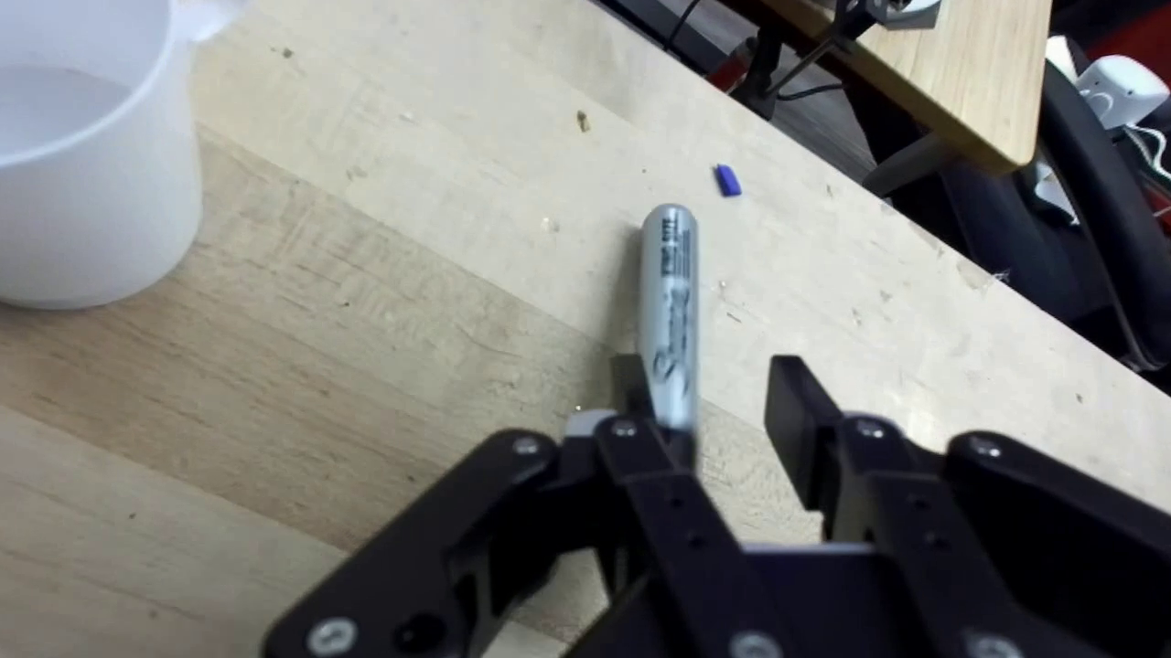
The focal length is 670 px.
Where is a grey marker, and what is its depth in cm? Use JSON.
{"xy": [669, 291], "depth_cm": 22.9}
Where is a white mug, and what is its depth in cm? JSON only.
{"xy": [99, 156], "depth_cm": 11.7}
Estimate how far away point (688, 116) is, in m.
0.282
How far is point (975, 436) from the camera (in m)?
0.125
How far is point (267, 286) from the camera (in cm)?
19.7
